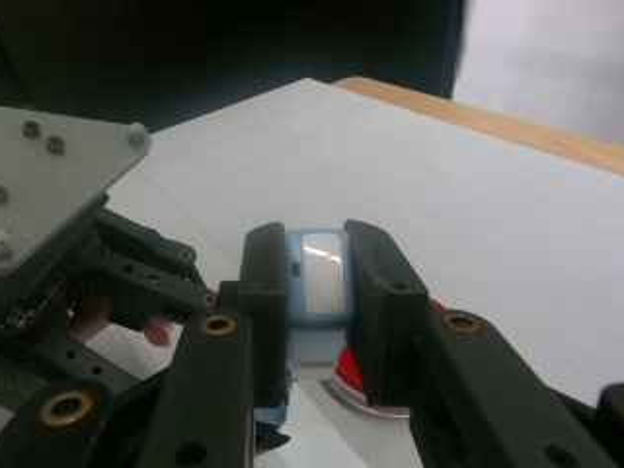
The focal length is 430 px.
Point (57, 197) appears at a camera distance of 0.101 meters.
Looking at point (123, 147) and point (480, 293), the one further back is point (480, 293).
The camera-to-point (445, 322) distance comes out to 0.072 meters.
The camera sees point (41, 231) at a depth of 0.094 meters.
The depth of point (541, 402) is 0.055 meters.
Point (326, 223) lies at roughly 0.343 meters from the camera.
